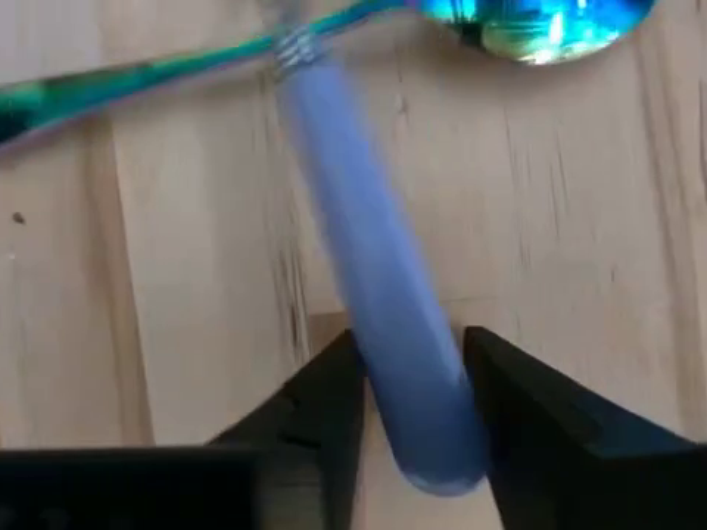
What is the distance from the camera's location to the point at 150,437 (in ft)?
0.398

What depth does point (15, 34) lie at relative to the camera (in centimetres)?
12.3

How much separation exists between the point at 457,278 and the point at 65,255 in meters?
0.097

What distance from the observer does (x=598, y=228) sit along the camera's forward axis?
102 millimetres

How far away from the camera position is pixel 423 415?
0.083m

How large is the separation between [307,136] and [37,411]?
0.102 meters

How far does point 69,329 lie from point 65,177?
1.50 inches

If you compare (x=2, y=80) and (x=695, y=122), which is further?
(x=2, y=80)

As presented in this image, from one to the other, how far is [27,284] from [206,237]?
0.050 m

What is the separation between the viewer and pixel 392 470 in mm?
111

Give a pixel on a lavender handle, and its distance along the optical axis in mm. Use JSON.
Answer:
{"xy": [391, 318], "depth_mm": 85}

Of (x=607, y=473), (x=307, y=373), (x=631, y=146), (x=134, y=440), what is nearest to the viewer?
(x=607, y=473)

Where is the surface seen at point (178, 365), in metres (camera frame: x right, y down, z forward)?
(-0.043, 0.025, 0.120)

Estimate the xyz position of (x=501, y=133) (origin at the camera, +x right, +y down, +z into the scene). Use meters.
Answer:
(0.033, -0.029, 0.104)

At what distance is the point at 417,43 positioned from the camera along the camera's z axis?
0.106 m

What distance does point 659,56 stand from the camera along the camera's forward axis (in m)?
0.098

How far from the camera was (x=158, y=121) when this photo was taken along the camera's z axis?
4.63 inches

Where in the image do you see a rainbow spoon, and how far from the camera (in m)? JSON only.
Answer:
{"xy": [118, 81], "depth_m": 0.115}

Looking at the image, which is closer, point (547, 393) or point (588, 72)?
point (547, 393)
